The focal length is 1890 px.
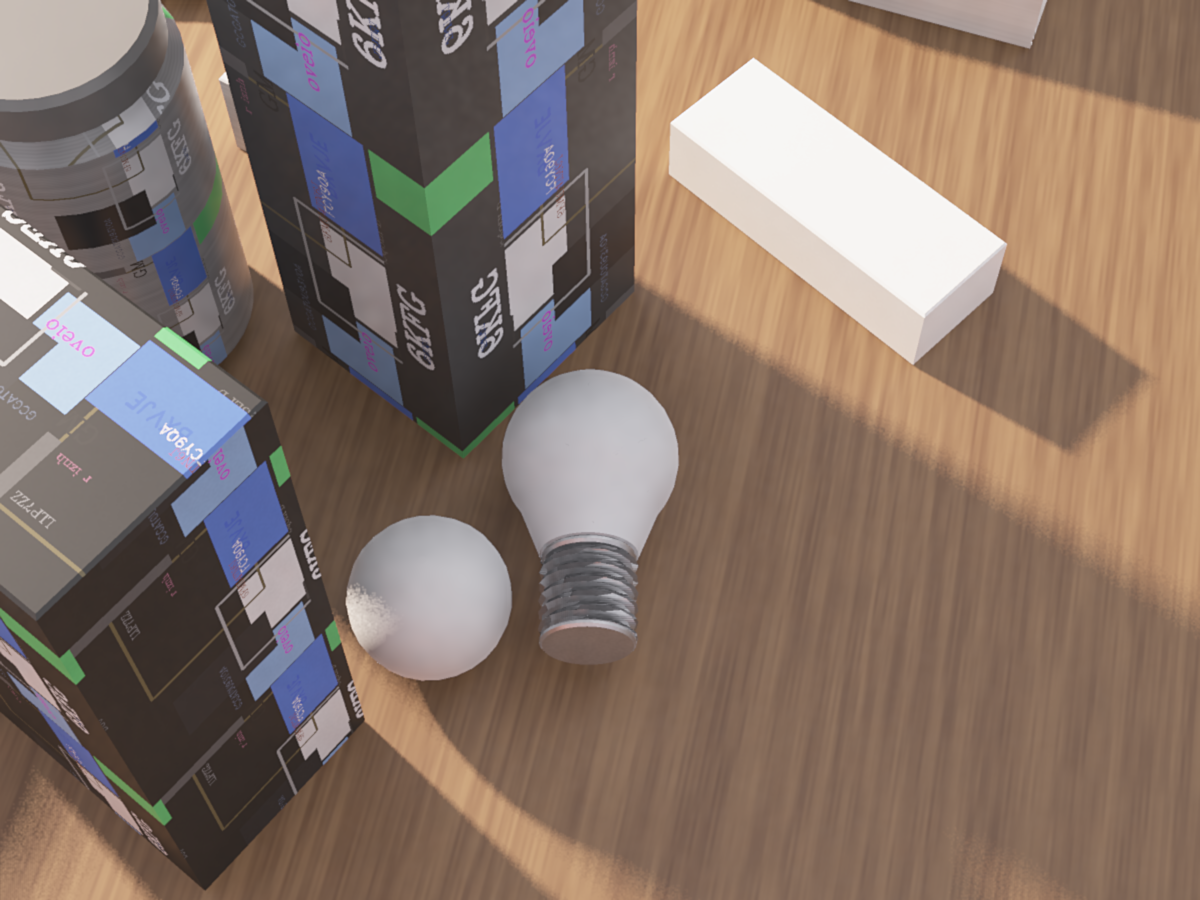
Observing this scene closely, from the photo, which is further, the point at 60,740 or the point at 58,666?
the point at 60,740

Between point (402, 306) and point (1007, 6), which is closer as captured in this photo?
point (402, 306)

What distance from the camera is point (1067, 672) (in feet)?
1.649

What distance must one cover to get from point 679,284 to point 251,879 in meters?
0.214

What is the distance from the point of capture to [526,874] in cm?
47.6

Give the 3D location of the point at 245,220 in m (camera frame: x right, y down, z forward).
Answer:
(-0.109, -0.071, 0.582)

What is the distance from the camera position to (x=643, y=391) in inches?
19.81

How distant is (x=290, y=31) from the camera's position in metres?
0.422

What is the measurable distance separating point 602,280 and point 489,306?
0.191ft

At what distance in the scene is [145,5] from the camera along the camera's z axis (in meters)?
0.453

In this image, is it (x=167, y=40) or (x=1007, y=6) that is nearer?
(x=167, y=40)

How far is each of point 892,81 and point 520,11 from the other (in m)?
0.220

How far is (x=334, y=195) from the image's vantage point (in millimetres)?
469

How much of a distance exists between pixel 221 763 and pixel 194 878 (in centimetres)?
4.8

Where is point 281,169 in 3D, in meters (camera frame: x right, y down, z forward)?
(-0.081, -0.071, 0.480)

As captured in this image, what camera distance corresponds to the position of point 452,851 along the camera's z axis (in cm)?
47.9

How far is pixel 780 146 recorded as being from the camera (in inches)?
22.10
